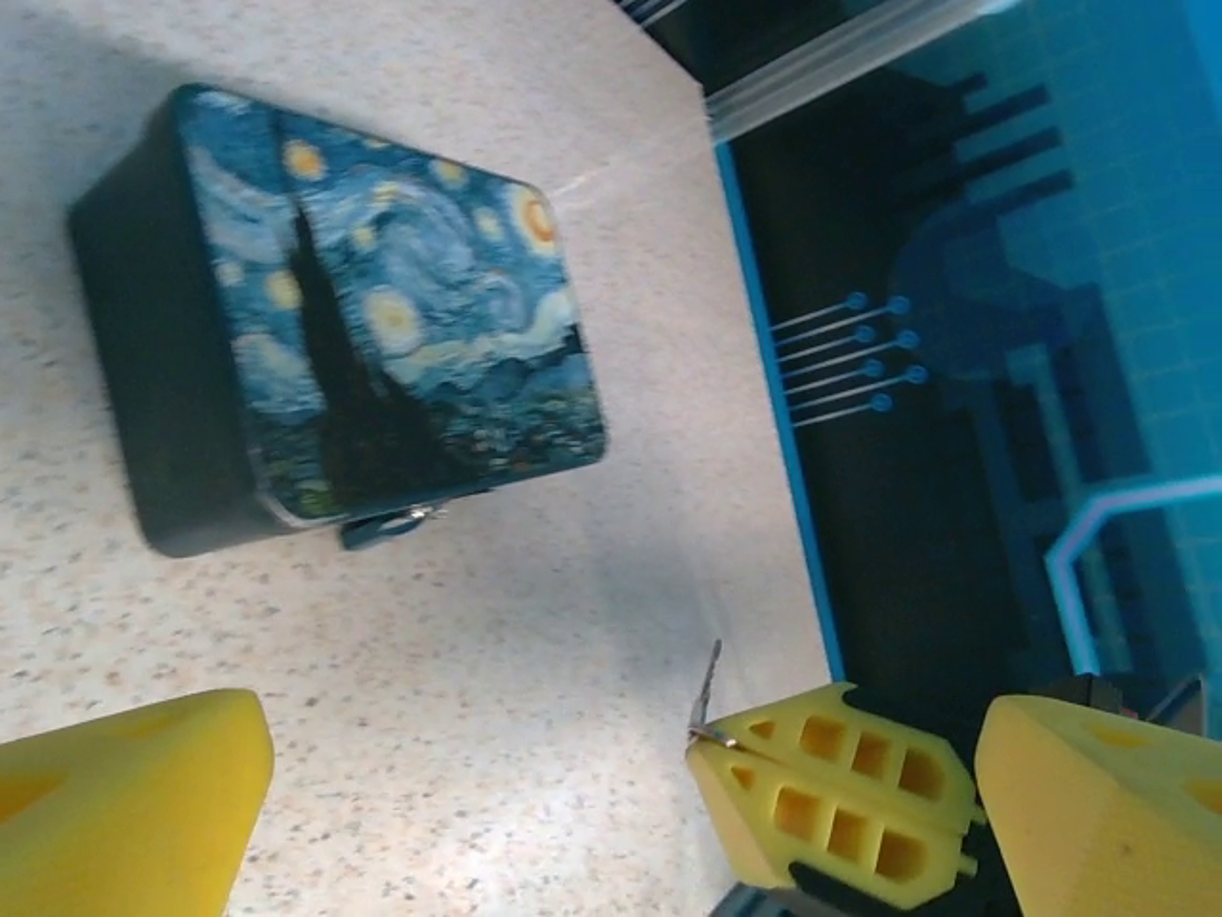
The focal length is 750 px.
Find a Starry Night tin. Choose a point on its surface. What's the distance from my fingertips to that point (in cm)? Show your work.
Where the fingertips would meet: pixel (621, 730), depth ≈ 9.3 cm
Starry Night tin: pixel (333, 310), depth ≈ 22.6 cm
Forward = object depth - fingertip depth = 22.6 - 9.3 = 13.3 cm
Right of the fingertips ≈ -8.6 cm
Down from the fingertips ≈ -7.9 cm
Straight-line distance = sqrt(forward^2 + right^2 + down^2) = sqrt(13.3^2 + (-8.6)^2 + (-7.9)^2) = 17.7 cm
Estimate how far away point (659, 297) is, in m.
0.593
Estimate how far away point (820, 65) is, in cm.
77.4
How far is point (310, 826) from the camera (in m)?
0.260
